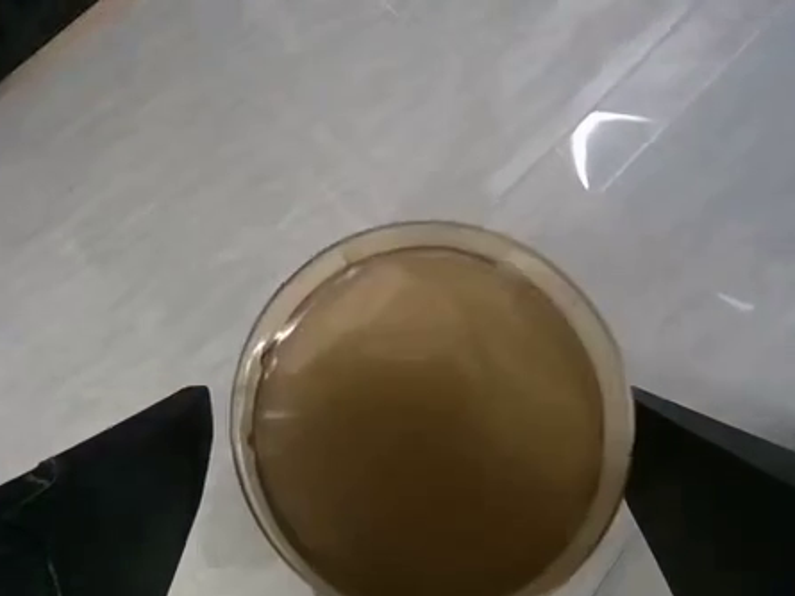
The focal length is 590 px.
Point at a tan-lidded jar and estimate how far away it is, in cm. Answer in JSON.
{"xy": [431, 398], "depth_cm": 8.7}
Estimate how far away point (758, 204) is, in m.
0.213
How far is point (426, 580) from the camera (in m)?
0.083
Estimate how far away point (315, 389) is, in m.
0.088
